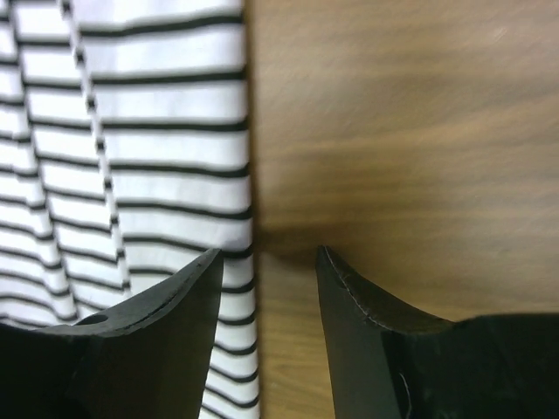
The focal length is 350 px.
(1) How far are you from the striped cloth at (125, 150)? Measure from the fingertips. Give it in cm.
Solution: about 8.2 centimetres
